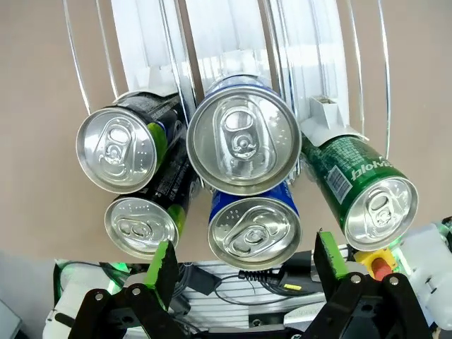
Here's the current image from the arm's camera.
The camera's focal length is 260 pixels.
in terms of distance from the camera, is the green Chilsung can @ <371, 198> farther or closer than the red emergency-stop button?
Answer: closer
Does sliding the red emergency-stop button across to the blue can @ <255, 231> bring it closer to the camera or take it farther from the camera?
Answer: closer
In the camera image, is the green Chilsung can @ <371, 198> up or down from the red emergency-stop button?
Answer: up
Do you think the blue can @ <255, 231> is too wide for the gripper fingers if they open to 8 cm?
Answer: no
